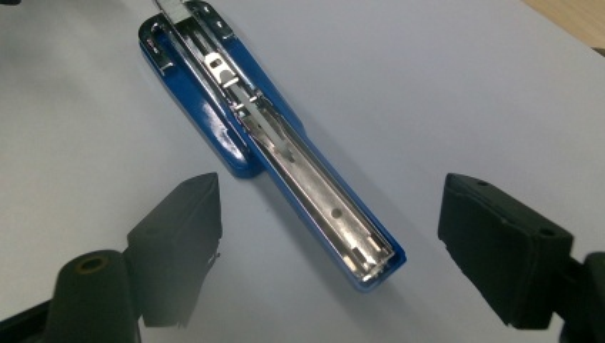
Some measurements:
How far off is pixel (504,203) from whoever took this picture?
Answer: Around 7.5 centimetres.
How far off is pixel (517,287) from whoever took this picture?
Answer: Around 6.7 centimetres.
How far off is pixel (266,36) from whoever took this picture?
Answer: Around 21.9 centimetres.
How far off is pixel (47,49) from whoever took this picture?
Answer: Around 21.5 centimetres.
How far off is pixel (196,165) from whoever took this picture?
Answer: Around 18.0 centimetres.
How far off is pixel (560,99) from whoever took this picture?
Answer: Around 19.7 centimetres.
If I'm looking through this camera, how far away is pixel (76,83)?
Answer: Approximately 20.3 centimetres.
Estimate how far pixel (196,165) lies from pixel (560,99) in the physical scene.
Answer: About 23.1 centimetres.
